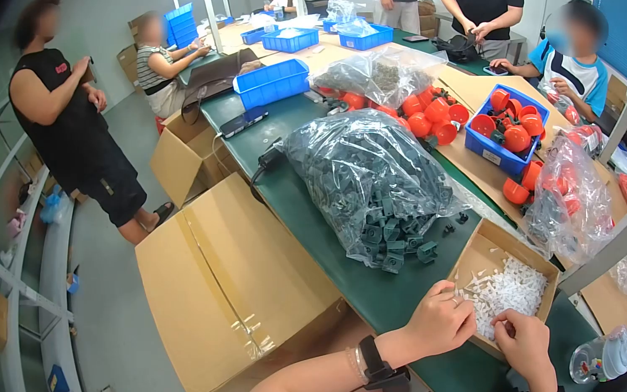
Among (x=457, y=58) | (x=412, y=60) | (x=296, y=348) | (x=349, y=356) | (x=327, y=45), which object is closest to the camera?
(x=349, y=356)

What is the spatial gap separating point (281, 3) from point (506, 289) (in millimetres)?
2946

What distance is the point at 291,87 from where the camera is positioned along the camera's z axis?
0.787m

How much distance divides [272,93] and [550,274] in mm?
864

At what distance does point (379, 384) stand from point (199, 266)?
1.514 feet

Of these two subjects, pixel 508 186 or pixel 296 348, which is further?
pixel 296 348

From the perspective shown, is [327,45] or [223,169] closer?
[223,169]

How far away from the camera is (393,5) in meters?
1.574

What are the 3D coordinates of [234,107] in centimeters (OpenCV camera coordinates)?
(-29.4, -32.6, 87.8)

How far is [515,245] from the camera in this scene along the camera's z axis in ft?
1.121

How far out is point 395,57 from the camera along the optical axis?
56.7cm

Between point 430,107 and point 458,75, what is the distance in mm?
460

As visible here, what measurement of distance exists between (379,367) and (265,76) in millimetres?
946

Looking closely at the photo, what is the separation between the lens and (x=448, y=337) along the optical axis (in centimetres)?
26.2

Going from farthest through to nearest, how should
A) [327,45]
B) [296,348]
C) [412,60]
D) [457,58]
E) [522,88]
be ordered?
[327,45]
[457,58]
[522,88]
[412,60]
[296,348]

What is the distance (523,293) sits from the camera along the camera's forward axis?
0.299m

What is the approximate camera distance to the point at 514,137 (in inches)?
17.20

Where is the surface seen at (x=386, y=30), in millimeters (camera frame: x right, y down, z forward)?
(345, -859, 1083)

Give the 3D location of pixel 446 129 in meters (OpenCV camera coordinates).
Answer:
(0.323, -0.171, 0.561)

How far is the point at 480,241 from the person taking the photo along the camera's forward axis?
1.271 ft

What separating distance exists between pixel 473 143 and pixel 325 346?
1.986 ft

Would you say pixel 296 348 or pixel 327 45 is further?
pixel 327 45

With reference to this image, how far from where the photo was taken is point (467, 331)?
262mm
